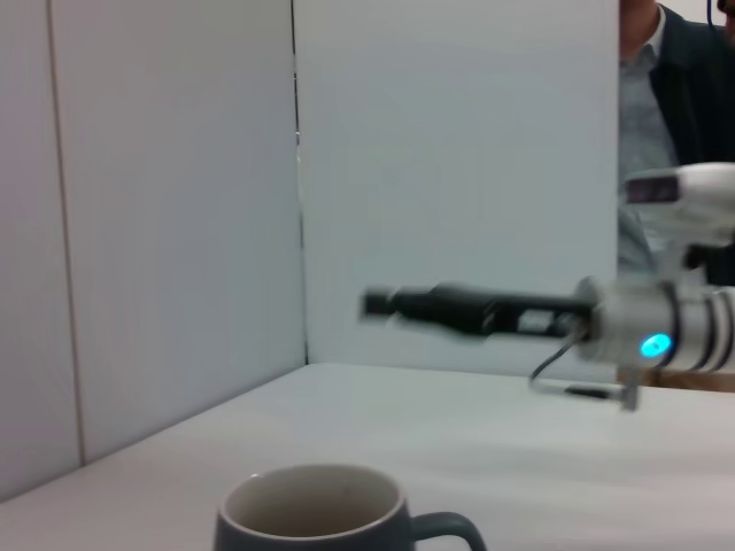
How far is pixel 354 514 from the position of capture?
0.32 m

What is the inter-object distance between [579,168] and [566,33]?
0.15 metres

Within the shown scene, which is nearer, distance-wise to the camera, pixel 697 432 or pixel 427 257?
pixel 697 432

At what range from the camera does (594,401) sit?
74.5cm

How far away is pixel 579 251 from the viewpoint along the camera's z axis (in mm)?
833

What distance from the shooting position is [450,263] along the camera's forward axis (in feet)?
2.92

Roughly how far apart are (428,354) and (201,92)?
42.8 cm

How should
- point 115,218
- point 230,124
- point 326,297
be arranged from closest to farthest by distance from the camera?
point 115,218, point 230,124, point 326,297

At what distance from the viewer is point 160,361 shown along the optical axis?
68.7 centimetres

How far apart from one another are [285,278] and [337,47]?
307 millimetres

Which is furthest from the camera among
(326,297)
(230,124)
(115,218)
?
(326,297)

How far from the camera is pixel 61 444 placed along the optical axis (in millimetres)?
580

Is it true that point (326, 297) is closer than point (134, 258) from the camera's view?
No

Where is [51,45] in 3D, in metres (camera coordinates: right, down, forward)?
(-0.248, -0.188, 0.567)

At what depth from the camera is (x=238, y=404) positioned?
77.7 centimetres

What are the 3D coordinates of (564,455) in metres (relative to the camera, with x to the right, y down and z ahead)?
(0.171, 0.148, 0.590)

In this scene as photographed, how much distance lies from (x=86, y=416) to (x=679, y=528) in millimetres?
465

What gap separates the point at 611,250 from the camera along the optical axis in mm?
821

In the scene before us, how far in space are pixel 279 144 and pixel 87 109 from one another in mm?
317

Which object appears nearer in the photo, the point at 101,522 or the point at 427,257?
the point at 101,522

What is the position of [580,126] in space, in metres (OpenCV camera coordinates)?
(0.257, -0.177, 0.821)

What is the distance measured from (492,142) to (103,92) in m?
0.45

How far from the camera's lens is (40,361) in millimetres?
560
